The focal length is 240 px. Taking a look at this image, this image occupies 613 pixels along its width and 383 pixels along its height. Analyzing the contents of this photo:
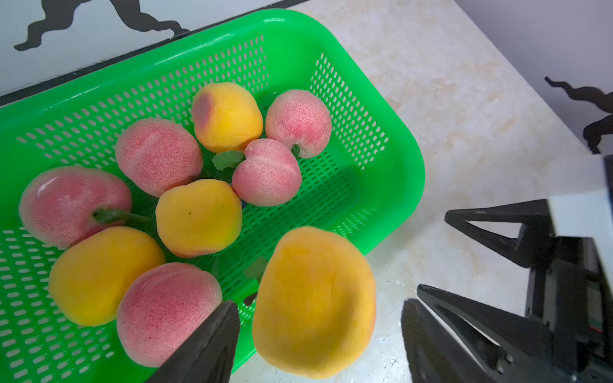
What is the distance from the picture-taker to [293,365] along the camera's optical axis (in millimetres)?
102

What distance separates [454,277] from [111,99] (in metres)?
0.42

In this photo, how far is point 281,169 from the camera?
240 millimetres

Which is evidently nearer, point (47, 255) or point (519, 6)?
point (47, 255)

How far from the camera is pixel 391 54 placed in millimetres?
387

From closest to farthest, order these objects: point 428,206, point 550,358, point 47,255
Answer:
1. point 550,358
2. point 47,255
3. point 428,206

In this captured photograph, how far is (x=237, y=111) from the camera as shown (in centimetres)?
24.3

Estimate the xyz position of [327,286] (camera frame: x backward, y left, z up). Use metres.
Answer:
(-0.103, -0.009, -0.038)

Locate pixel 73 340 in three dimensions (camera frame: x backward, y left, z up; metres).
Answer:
(-0.203, 0.188, -0.112)

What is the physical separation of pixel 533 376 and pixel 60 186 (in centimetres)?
36.0

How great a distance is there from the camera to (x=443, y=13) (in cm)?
43.2

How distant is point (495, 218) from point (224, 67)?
0.994 ft

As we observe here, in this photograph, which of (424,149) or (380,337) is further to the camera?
(424,149)

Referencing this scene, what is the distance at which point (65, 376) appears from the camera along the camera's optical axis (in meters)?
0.18

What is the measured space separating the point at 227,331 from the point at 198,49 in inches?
9.42

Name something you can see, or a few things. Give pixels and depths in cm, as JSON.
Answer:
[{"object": "green basket", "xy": [413, 161], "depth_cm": 24.3}]

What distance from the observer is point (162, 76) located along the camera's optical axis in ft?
0.74

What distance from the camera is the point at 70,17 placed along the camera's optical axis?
29.6 cm
